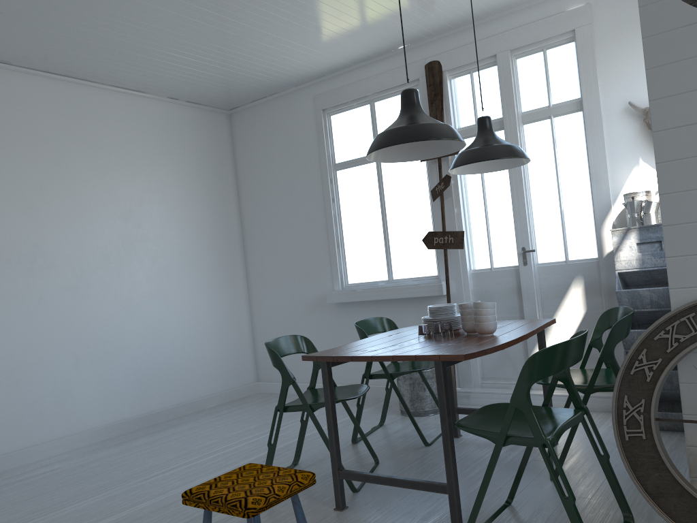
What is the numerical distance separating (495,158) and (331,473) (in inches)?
103

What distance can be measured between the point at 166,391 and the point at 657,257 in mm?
5075

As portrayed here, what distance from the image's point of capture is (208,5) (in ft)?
16.0

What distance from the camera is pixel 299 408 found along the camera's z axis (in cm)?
395

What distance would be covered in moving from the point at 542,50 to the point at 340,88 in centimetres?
225

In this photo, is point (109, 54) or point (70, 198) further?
point (70, 198)

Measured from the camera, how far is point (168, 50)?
18.7ft

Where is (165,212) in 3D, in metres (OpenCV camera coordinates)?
(-2.10, -0.69, 6.91)

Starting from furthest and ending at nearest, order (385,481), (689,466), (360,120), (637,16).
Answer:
(360,120) > (637,16) > (385,481) > (689,466)

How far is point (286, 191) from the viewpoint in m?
7.35

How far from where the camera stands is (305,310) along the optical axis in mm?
7277

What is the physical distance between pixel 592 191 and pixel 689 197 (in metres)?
2.56

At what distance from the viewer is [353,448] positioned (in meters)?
4.83

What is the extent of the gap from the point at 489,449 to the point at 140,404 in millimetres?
3825

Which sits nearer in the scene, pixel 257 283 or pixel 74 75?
pixel 74 75

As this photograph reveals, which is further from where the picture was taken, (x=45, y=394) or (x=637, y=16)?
(x=45, y=394)

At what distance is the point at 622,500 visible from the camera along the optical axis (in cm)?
305

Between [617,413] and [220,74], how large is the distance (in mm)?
5277

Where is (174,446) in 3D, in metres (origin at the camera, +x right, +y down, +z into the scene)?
(-1.59, 1.58, 5.50)

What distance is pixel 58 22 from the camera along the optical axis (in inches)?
193

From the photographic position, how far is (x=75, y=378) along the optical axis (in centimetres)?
590

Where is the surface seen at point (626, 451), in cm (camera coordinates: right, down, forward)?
(131, 84, 284)

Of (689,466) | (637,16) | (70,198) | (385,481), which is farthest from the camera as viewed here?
(70,198)
